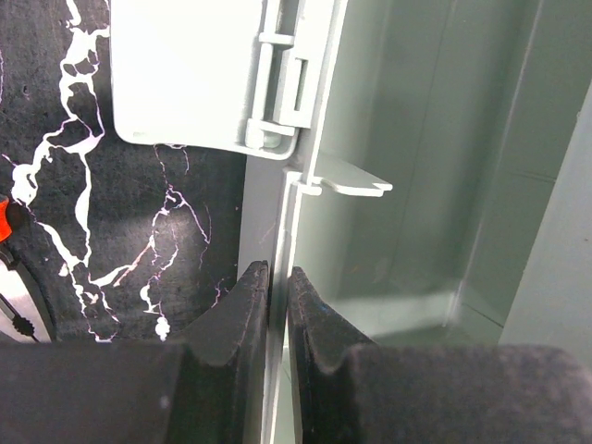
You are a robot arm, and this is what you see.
**the depth at pixel <55, 138>?**
roughly 19.0 centimetres

**How far does pixel <357, 207> lie from the point of view of this shot?**
roughly 26.1 centimetres

**Which of pixel <272, 92> or pixel <487, 202> is the shorter distance from the camera?**
pixel <272, 92>

**What's the spatial distance between pixel <357, 207> and pixel <361, 257>?**
roughly 3.6 centimetres

**am i right that pixel <322, 26> is further from camera than pixel <361, 257>
Answer yes or no.**
no

**What's the distance from my viewpoint to pixel <410, 166>?**
roughly 26.7 centimetres

